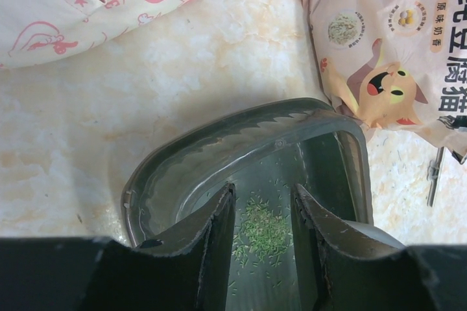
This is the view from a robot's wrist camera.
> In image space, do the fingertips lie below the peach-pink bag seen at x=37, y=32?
Yes.
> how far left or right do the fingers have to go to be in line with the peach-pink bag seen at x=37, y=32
Roughly 156 millimeters left for the peach-pink bag seen at x=37, y=32.
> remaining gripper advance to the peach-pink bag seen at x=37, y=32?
That'd be 107 millimeters.
